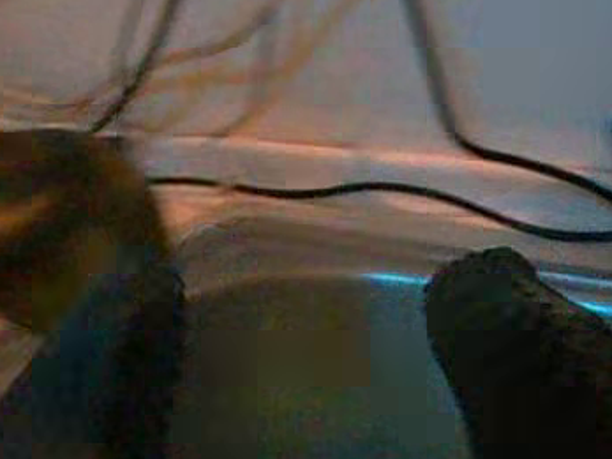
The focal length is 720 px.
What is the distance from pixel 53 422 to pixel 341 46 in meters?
0.426

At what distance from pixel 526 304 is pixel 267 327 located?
0.997 ft

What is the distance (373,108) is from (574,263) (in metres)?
0.165

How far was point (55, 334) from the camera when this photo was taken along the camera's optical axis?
7.4cm

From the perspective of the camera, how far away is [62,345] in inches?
2.81

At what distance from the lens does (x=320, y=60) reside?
47.4cm

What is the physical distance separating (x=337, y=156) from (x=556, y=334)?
409 millimetres

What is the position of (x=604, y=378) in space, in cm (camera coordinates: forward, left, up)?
(7.0, -2.9, -1.5)

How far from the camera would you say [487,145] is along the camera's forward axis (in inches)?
17.31

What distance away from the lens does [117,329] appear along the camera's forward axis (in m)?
0.074

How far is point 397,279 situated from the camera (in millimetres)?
368

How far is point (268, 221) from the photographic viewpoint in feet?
1.441

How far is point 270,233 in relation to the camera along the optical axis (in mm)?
424

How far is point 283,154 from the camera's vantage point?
0.498 m

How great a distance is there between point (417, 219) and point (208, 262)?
13.3cm

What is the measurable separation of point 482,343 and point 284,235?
0.335 m

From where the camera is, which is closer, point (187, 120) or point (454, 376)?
point (454, 376)

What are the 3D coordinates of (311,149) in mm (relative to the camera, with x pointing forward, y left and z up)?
(492, -3, 56)

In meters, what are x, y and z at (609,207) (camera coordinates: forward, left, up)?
(0.400, -0.167, 0.012)
